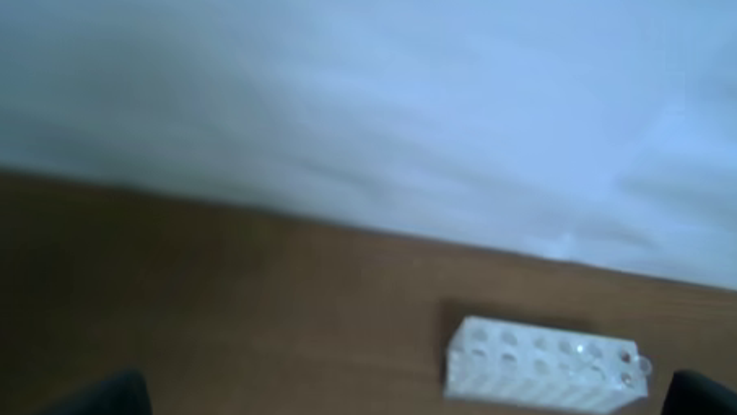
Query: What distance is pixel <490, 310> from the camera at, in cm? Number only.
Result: 60.9
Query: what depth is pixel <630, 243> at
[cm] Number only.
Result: 61.7
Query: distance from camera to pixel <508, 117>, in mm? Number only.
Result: 482
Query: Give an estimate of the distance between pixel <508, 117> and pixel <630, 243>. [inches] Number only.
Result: 10.4
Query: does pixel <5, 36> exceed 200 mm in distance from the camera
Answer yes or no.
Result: Yes
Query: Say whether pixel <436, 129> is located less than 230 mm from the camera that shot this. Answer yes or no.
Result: No
